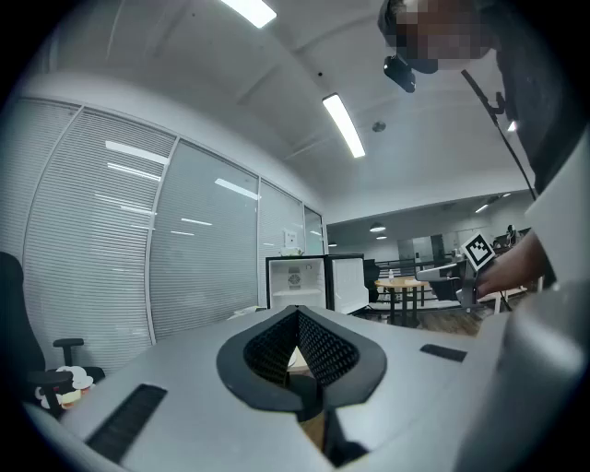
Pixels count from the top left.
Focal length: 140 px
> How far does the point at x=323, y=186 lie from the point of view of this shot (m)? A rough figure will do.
3.6 m.
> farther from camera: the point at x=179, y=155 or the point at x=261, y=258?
The point at x=261, y=258.
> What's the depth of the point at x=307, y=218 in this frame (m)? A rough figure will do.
2.9 m.
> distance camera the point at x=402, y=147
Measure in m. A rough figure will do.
2.3 m.
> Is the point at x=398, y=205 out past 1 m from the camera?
Yep.
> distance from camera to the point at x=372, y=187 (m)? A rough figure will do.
2.9 m.
